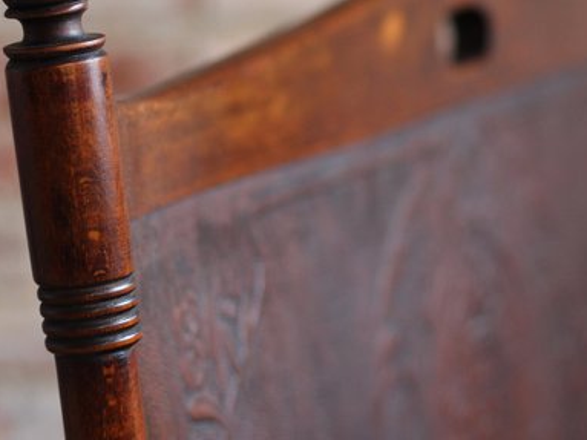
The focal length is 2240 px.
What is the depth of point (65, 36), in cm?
82.2
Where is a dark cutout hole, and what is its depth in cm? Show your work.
Position in the image: (469, 34)
Edges: (468, 62), (469, 6)
Apparent size = sqrt((469 - 468)**2 + (62 - 6)**2) = 56 px
Actual size ~ 3.0 cm
Distance from the camera = focal length * actual size / apparent size = 2240 * 3.0 / 56 = 120.0 cm
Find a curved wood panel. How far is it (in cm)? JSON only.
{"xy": [394, 65], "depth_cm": 110.6}
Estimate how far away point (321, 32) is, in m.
1.03
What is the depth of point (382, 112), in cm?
109.4
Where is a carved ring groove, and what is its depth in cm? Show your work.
Position in the image: (91, 318)
Edges: (42, 324), (137, 311)
Apparent size = sqrt((137 - 42)**2 + (324 - 311)**2) = 96 px
Actual size ~ 3.6 cm
Distance from the camera = focal length * actual size / apparent size = 2240 * 3.6 / 96 = 84.0 cm
